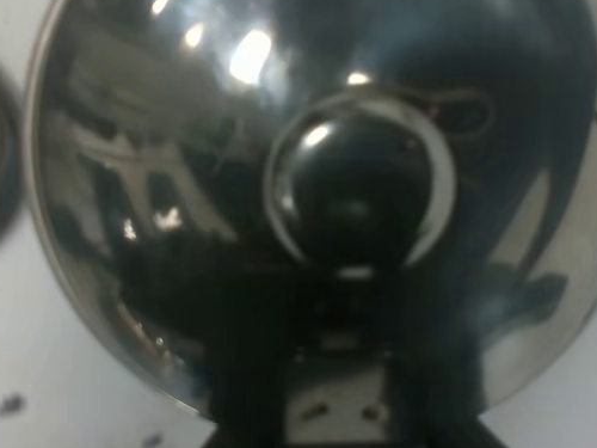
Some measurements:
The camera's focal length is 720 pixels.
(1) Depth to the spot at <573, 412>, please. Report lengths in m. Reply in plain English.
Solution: Seen from the camera, the spot at <573, 412> lies at a depth of 0.51 m.
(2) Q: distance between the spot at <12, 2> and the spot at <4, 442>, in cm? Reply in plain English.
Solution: The estimated distance from the spot at <4, 442> to the spot at <12, 2> is 18 cm.
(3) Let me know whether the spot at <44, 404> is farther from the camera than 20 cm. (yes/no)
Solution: Yes
